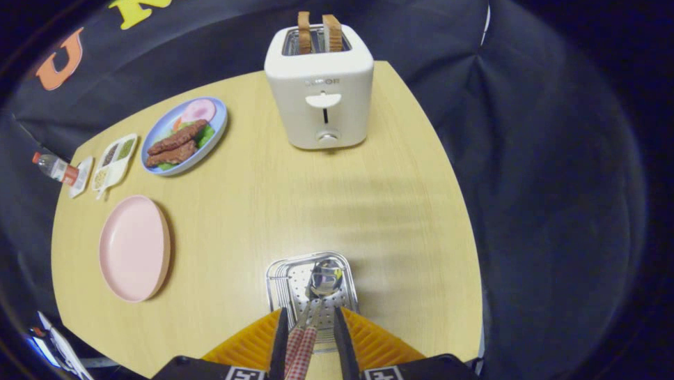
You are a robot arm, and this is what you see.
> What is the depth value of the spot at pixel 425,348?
About 210 millimeters.
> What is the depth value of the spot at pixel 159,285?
About 227 millimeters.
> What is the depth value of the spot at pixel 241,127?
About 388 millimeters.
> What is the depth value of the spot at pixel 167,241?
About 261 millimeters.
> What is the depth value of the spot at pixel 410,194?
About 322 millimeters.
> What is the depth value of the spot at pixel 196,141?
About 350 millimeters.
